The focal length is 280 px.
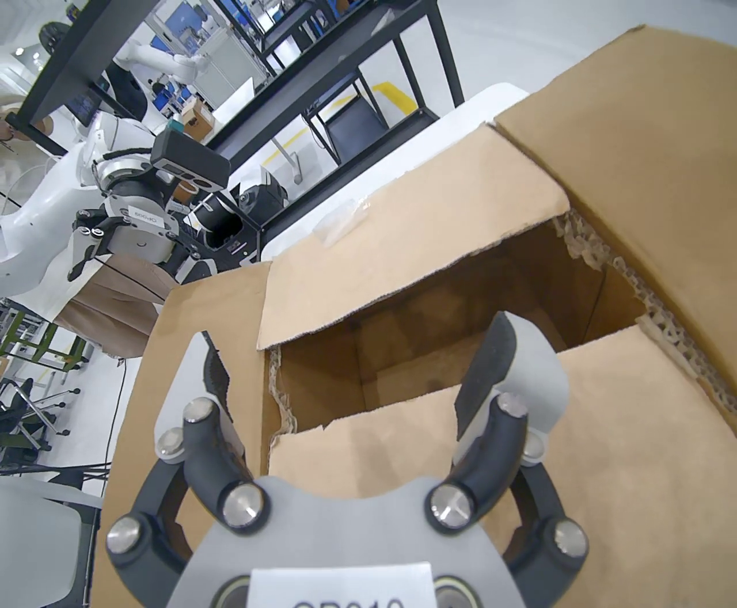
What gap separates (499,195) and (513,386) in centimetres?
13.9

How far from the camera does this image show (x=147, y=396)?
0.235 meters

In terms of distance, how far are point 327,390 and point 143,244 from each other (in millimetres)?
251

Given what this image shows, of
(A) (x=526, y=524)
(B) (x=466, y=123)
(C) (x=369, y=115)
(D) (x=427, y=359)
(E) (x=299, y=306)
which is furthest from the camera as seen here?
(C) (x=369, y=115)

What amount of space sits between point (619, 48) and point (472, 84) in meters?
1.587

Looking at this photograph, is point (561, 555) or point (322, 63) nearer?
point (561, 555)

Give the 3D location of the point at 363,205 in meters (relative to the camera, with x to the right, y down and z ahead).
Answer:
(0.004, -0.088, 0.244)

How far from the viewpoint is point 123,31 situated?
0.524 meters

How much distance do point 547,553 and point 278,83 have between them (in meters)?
1.003

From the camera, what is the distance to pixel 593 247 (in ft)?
0.457

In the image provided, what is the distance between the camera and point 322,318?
204 millimetres

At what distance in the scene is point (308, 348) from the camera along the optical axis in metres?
0.281

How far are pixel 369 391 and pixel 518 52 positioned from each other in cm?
184.5

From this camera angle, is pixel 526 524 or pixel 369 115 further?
pixel 369 115

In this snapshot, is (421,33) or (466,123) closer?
(466,123)

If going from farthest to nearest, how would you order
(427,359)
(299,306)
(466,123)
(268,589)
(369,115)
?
(369,115), (466,123), (427,359), (299,306), (268,589)

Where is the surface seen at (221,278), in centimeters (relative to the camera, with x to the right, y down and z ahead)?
(-14.5, -3.0, 29.3)

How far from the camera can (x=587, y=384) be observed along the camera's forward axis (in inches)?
4.41

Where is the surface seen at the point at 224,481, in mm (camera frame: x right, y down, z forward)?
(-30, 39, 63)

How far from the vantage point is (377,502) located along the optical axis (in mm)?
59

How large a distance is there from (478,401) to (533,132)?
18.9 centimetres

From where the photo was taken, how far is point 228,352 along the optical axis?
236mm

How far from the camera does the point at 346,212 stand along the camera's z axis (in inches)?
9.84
